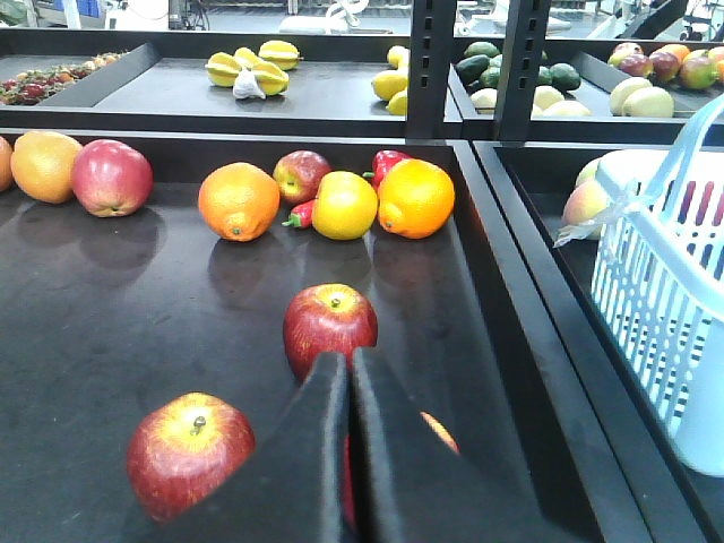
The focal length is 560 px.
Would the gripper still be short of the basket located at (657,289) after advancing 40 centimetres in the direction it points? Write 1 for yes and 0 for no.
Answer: 0
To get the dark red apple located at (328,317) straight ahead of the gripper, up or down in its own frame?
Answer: down
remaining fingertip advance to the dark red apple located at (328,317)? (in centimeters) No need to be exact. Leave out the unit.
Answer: 27
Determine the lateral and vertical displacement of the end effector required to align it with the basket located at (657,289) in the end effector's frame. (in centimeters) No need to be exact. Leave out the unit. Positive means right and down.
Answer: [23, 11]
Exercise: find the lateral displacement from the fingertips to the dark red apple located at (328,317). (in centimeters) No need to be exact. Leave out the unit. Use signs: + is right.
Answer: -1
